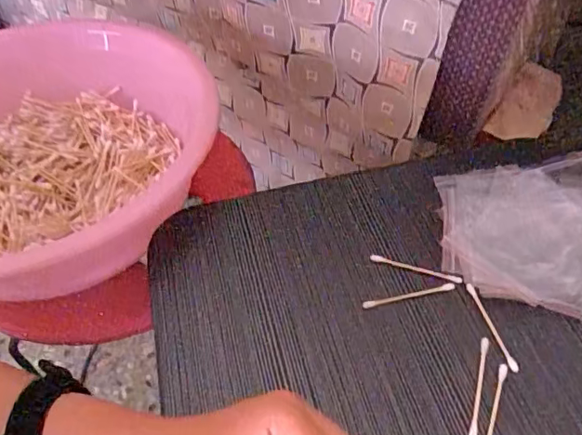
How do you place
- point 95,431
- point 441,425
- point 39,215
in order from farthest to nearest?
point 39,215, point 441,425, point 95,431

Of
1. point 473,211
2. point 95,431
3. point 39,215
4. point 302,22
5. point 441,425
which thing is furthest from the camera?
point 302,22

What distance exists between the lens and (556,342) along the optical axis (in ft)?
1.176

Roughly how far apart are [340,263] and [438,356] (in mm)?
100

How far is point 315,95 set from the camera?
0.670 m

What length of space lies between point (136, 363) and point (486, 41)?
0.448 metres

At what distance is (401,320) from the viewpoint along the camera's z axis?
0.374m

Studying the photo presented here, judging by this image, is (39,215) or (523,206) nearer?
(523,206)

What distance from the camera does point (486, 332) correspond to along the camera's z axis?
0.365 m

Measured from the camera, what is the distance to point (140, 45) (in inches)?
22.05

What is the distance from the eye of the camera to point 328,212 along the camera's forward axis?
1.441 feet

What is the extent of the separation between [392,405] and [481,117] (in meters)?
0.360

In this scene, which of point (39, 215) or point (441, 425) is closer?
point (441, 425)

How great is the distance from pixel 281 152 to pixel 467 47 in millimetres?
387

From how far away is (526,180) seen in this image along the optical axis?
0.443 meters

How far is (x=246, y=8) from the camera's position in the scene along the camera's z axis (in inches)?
22.80

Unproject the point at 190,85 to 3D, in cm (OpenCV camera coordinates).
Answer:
(-11.3, -14.8, 58.4)

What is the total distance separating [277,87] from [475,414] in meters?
0.528

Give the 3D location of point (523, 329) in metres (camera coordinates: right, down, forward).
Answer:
(0.163, 0.078, 0.363)

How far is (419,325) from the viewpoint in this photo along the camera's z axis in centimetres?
37.1

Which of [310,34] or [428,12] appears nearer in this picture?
[428,12]

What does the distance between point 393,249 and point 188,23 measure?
488 mm

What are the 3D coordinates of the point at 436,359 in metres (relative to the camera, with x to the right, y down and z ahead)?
(0.099, 0.096, 0.353)
